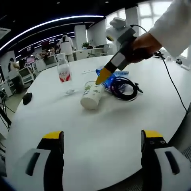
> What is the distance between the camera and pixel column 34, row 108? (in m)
0.301 metres
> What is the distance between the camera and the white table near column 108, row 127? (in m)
0.206 metres
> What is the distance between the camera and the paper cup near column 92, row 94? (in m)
0.245 metres
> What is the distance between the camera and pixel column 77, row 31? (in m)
4.454 metres
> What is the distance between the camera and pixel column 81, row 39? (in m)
4.843 metres
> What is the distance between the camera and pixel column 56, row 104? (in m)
0.308 metres
